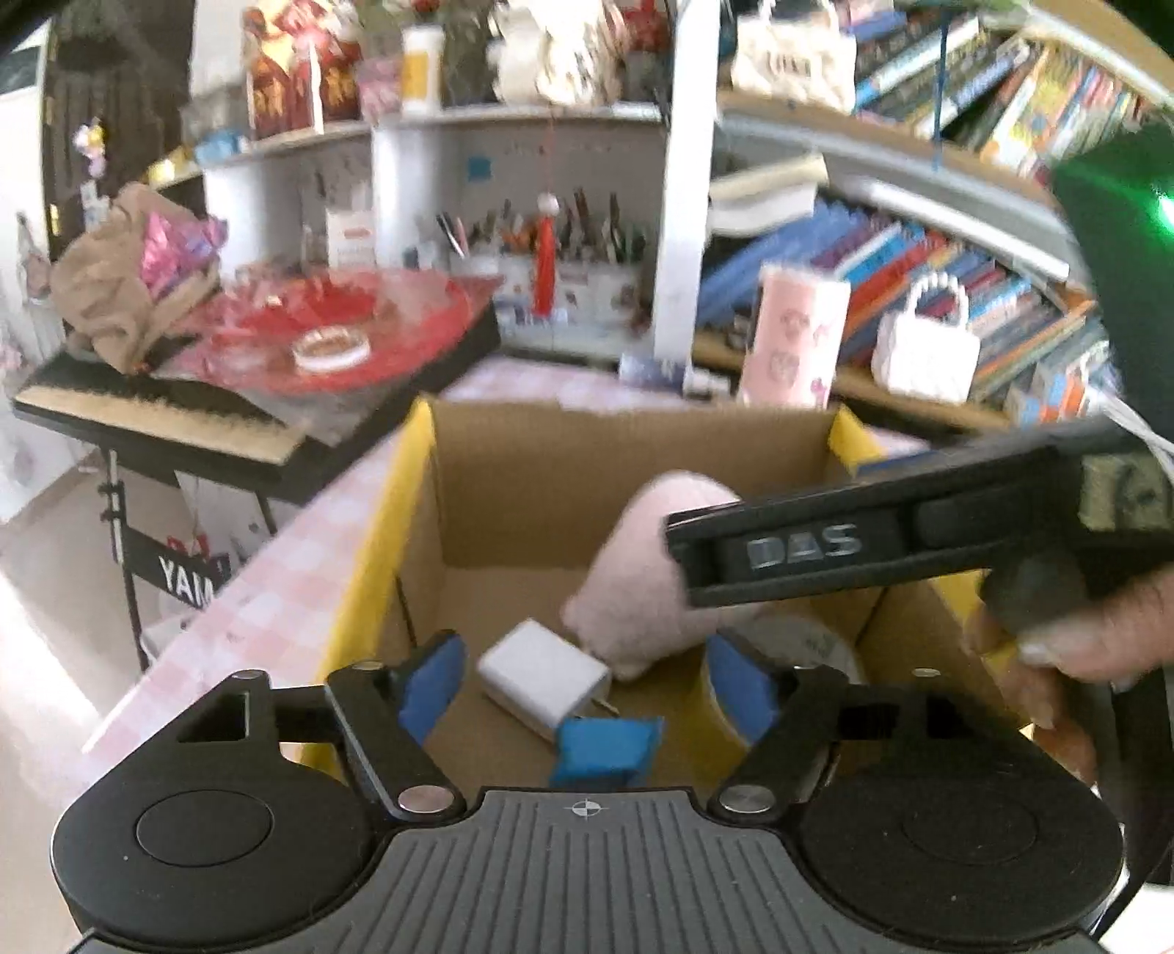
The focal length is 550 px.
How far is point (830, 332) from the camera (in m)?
0.416
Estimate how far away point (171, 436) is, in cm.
45.0
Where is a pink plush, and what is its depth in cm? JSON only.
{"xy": [629, 614], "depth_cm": 24.1}
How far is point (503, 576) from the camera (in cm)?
33.3
